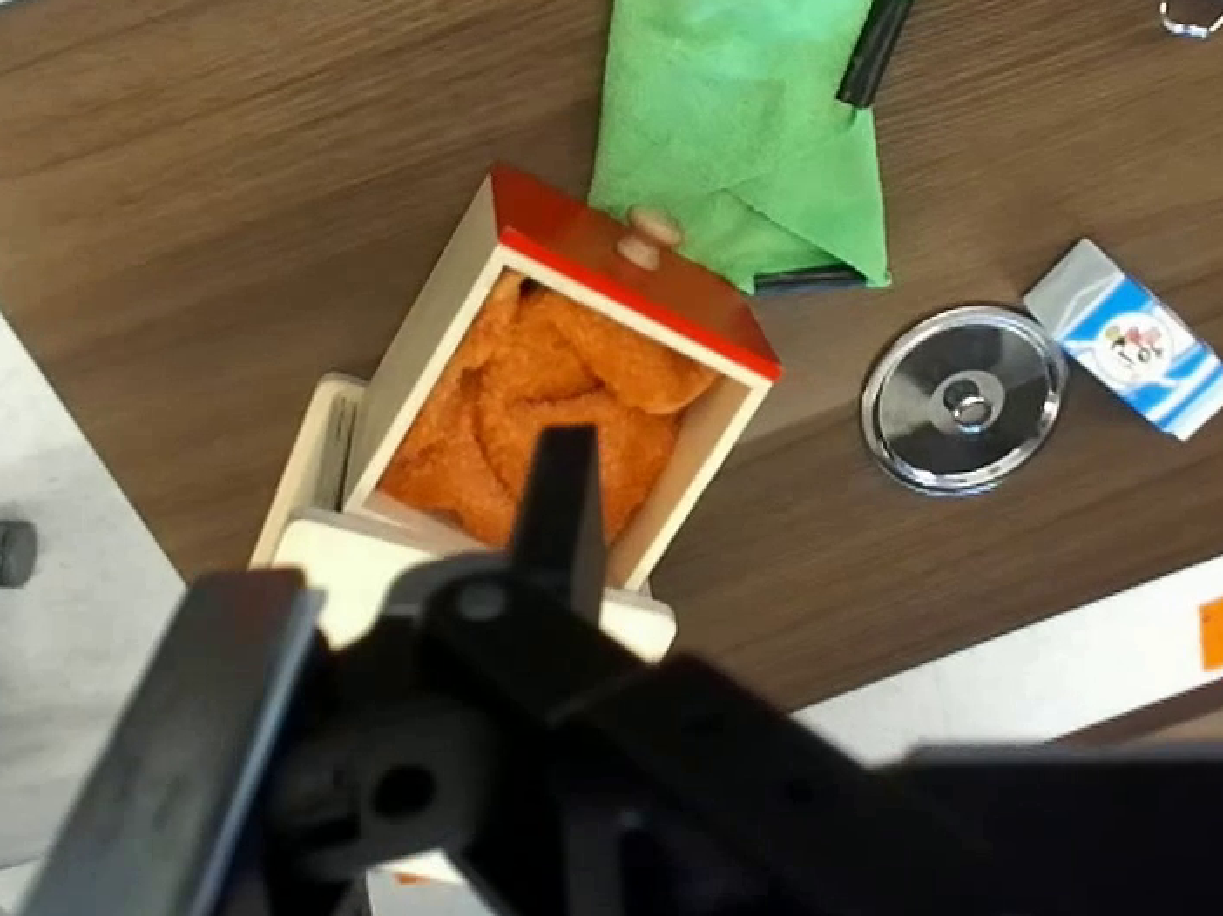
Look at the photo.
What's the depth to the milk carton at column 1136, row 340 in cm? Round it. I'd estimate 59 centimetres.
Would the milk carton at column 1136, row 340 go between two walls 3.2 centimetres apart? No
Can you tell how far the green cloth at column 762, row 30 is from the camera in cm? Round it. Depth: 50 centimetres.
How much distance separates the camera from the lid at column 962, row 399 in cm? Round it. Approximately 60 centimetres.
